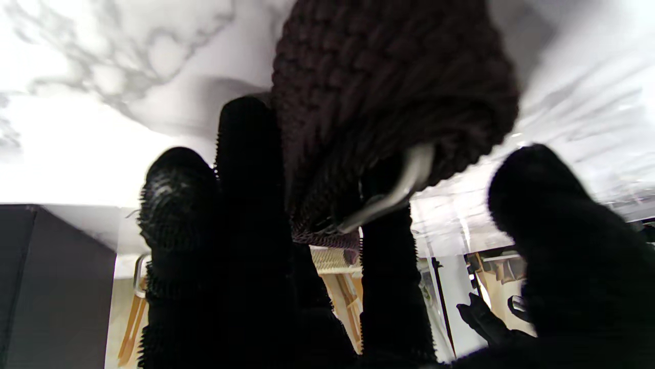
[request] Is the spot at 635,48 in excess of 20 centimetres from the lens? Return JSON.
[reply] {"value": false}
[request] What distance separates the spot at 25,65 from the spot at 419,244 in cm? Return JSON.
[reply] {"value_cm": 53.7}
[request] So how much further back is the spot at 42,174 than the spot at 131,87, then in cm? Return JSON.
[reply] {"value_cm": 3.6}
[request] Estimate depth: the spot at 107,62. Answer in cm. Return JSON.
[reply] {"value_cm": 6.6}
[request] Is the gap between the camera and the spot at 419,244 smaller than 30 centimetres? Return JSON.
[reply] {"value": false}
